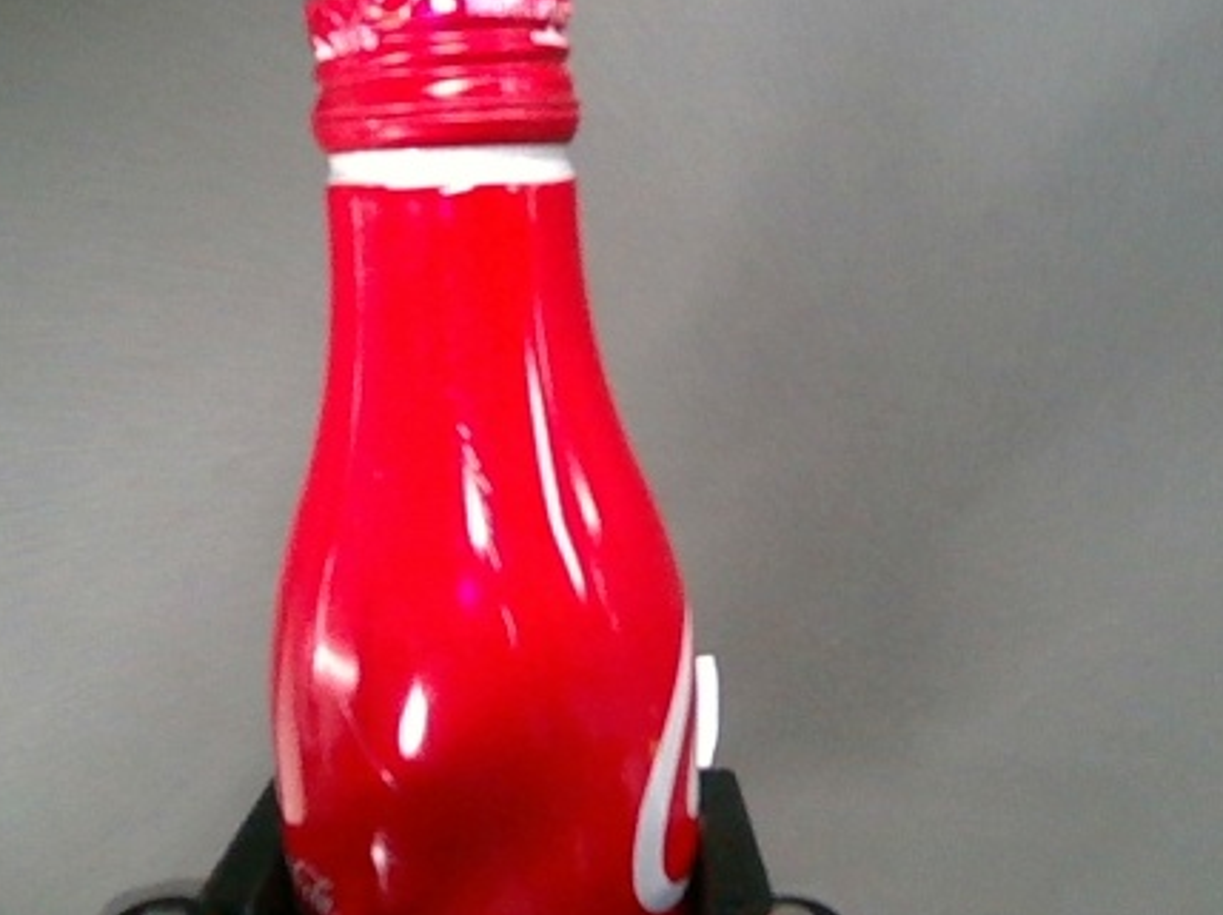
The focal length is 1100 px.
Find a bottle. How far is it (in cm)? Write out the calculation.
Pixel: (486, 779)
Opposite edges: (285, 555), (664, 539)
Apparent size = √((664 − 285)² + (555 − 539)²) = 379 px
Real size ≈ 4.1 cm
Distance = focal length × real size / apparent size = 1100 × 4.1 / 379 = 11.9 cm
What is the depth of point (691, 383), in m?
0.260
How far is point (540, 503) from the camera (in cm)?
10.9
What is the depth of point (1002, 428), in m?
0.263
